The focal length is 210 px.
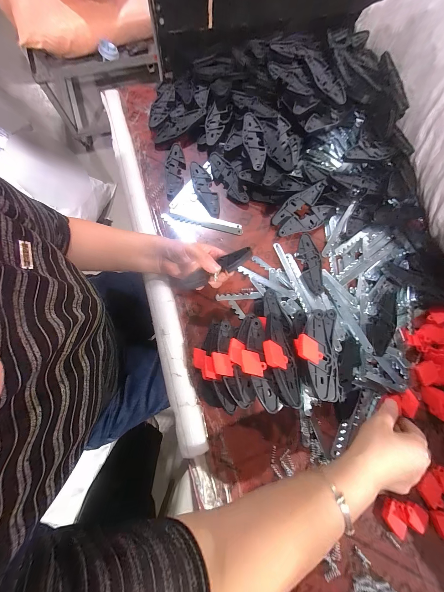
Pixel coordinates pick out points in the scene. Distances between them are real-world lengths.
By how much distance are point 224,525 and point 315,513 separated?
0.097 metres

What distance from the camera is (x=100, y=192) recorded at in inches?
43.88

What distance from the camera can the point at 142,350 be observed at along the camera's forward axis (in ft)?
1.688

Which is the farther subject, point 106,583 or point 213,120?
point 213,120

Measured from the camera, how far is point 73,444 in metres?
0.213

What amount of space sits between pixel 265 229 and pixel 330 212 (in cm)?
13.4

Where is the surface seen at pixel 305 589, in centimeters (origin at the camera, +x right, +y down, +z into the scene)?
(11.3, 39.6, 30.5)

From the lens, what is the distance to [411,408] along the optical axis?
0.358 metres

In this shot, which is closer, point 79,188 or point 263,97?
point 263,97

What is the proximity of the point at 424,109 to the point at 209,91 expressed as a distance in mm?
421

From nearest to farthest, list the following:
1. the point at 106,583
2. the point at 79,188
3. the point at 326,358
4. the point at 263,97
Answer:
the point at 106,583, the point at 326,358, the point at 263,97, the point at 79,188

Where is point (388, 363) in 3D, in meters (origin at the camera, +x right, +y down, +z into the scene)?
(0.291, 0.115, 0.375)

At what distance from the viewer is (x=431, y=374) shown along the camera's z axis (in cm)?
36.8

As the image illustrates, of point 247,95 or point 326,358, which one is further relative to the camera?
point 247,95

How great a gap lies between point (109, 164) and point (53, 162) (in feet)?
1.399

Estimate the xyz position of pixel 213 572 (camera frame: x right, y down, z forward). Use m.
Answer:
(-0.008, 0.248, 0.202)

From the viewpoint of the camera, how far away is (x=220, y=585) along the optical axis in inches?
7.72

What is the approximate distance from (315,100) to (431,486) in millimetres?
679

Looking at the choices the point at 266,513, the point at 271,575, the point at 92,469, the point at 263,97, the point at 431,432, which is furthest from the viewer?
the point at 92,469

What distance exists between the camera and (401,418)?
13.67 inches

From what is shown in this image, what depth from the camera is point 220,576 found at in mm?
199

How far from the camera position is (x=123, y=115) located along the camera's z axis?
1.518 ft

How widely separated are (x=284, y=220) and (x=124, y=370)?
46.2 cm
